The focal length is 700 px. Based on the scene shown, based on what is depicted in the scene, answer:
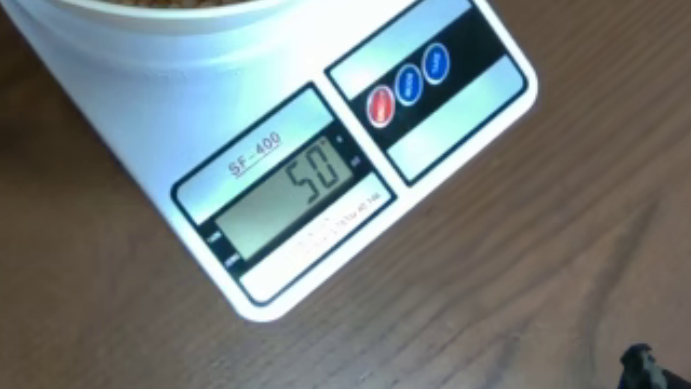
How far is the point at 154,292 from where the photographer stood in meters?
0.26

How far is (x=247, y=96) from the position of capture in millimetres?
254

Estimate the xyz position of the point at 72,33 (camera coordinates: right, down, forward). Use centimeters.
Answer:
(-9.3, -5.4, 22.8)

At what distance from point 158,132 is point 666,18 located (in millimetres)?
231

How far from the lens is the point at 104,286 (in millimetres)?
257

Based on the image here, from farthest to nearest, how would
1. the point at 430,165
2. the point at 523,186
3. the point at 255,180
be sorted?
the point at 523,186
the point at 430,165
the point at 255,180

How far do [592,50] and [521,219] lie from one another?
0.271 feet

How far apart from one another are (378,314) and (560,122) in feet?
0.37

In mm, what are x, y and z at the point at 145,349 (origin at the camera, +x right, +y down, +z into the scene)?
(-74, 57, 258)

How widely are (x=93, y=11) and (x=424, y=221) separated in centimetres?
16.0

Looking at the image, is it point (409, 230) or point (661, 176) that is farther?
point (661, 176)

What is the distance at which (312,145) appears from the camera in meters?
0.26

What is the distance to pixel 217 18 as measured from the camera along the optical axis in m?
0.17

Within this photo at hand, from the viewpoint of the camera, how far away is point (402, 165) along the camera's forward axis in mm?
272

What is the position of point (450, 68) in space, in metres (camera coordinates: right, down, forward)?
(0.040, -0.050, 0.277)

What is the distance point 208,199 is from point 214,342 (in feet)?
0.18

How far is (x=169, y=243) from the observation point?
0.26 metres

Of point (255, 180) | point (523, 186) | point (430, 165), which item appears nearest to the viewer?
point (255, 180)

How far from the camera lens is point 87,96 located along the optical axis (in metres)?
0.24

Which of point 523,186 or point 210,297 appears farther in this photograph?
point 523,186

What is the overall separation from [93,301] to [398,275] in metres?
0.12

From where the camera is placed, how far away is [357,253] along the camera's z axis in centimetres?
28.0

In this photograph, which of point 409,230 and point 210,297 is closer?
point 210,297
